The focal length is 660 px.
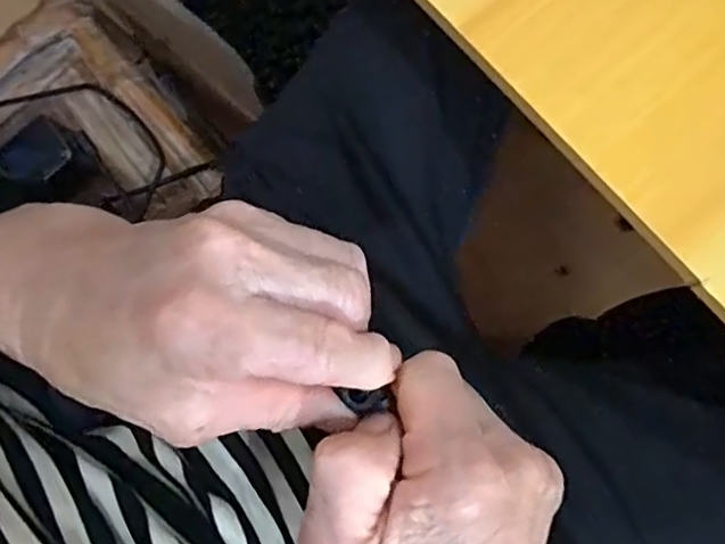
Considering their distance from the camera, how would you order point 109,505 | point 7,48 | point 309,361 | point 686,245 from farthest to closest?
point 7,48 > point 686,245 > point 109,505 > point 309,361

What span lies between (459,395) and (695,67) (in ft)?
0.683

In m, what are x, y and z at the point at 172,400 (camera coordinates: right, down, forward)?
(-0.056, 0.037, 0.198)

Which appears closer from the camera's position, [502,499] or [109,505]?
[502,499]

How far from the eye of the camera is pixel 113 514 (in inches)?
9.27

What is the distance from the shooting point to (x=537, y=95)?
0.309 m

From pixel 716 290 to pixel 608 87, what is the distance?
0.107 m

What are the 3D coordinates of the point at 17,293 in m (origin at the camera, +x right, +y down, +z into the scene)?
(-0.107, 0.006, 0.211)

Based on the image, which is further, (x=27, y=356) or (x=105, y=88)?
(x=105, y=88)

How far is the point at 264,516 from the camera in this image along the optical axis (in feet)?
0.850

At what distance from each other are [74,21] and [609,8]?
1.691 feet

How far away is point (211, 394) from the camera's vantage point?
20.3cm

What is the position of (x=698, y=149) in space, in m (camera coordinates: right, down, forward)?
(0.157, -0.057, 0.298)

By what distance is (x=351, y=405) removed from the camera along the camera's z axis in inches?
8.89

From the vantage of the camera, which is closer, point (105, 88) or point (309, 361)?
point (309, 361)

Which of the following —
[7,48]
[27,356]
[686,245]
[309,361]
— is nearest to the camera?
[309,361]

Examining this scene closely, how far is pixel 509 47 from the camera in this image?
1.025 ft

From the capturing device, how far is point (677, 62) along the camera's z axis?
30.5 cm

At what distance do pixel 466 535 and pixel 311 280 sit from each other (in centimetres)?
8.8

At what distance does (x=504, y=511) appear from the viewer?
0.200 metres

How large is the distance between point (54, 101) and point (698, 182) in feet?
1.894

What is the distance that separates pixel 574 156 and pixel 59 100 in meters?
0.523

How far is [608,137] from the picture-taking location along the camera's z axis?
30.2 cm
